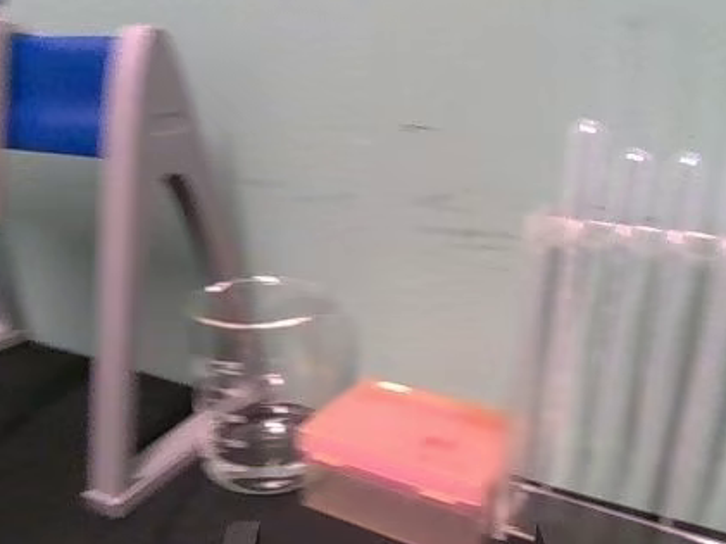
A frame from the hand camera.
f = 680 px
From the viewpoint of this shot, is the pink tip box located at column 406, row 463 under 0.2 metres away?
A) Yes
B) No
B
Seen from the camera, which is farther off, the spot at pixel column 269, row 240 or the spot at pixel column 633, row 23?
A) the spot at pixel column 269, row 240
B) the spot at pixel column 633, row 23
A
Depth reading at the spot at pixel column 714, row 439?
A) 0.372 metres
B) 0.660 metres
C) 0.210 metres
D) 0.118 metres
A
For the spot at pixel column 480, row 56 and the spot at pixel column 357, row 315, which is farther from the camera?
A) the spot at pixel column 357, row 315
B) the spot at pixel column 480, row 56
A
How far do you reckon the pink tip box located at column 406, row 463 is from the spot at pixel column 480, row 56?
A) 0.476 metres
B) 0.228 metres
B
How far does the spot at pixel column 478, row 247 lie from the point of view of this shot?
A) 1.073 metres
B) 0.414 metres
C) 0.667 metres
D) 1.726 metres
B
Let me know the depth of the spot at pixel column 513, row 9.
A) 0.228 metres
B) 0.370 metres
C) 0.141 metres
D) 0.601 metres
B
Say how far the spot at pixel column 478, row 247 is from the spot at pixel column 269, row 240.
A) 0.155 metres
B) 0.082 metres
A
